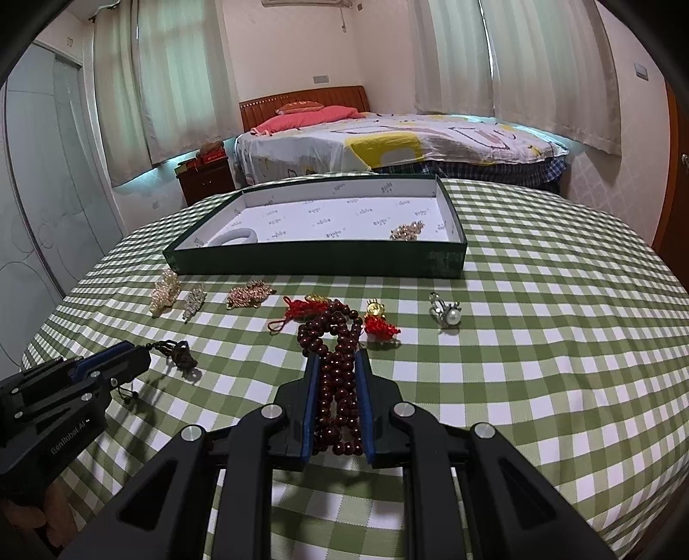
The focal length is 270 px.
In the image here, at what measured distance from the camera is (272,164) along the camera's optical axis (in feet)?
3.539

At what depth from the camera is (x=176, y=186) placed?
6.571 feet

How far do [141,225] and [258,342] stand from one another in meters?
2.691

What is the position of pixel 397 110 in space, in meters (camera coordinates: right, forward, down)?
(0.592, 2.021, -1.780)

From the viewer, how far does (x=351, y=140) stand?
546 millimetres

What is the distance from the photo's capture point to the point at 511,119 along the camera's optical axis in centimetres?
108.6

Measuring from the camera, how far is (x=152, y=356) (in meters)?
0.184

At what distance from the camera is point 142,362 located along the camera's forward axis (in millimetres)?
139

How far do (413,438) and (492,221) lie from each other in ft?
1.031

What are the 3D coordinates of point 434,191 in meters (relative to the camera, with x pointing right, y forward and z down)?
(0.145, 0.346, -0.152)

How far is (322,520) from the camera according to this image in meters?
0.086

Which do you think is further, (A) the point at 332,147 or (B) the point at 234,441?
(A) the point at 332,147

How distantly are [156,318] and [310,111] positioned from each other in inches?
89.30

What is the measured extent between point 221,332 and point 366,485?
158mm

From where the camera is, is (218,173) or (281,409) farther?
(218,173)

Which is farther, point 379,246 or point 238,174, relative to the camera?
point 238,174

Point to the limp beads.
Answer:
[334, 345]

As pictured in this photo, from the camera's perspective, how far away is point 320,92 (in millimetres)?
2094
